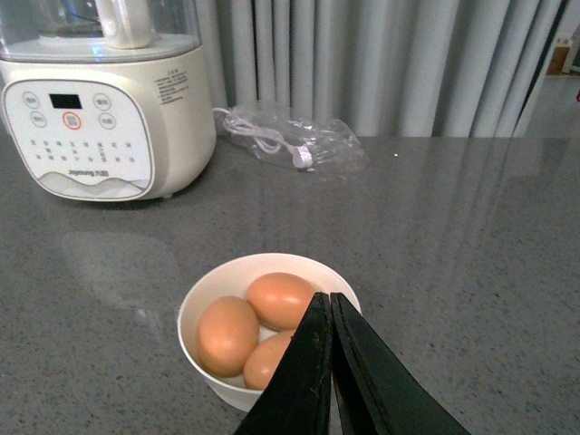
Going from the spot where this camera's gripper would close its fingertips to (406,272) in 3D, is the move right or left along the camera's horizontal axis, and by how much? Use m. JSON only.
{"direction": "right", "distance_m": 0.100}

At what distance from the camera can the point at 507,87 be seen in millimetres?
608

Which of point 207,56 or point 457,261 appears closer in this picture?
point 457,261

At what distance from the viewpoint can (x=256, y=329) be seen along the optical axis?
0.776 feet

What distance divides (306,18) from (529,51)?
0.363 m

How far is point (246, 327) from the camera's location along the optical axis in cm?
23.1

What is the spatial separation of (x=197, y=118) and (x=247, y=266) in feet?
0.776

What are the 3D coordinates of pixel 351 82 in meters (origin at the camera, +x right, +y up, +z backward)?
(0.105, 0.244, -0.626)

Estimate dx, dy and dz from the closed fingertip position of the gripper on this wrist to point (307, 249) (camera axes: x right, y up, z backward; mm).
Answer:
(9, -6, -267)

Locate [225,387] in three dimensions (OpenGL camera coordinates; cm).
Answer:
(-3.5, -8.8, -19.1)

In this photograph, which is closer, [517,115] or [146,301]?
[146,301]

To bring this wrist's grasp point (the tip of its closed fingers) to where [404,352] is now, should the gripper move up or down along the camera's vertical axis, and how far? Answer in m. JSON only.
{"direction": "down", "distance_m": 0.073}

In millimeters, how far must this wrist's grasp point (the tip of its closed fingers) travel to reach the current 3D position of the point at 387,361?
31

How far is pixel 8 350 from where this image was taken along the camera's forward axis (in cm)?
26.4

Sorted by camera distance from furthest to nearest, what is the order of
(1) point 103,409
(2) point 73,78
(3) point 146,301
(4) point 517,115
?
1. (4) point 517,115
2. (2) point 73,78
3. (3) point 146,301
4. (1) point 103,409

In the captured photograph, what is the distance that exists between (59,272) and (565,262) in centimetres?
48.7

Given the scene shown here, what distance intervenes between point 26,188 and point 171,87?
0.896 feet

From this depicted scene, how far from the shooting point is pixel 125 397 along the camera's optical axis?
0.233 m

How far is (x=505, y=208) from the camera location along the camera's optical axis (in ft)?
1.428

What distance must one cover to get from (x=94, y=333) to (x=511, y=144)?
2.180 ft

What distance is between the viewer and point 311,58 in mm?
574

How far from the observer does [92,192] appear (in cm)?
40.2

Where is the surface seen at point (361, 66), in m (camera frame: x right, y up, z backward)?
(0.118, 0.262, -0.604)

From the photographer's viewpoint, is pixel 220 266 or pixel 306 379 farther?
pixel 220 266

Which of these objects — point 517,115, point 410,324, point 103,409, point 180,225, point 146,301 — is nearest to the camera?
point 103,409

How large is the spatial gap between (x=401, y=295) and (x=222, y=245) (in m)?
0.182

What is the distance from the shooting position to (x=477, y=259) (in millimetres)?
352
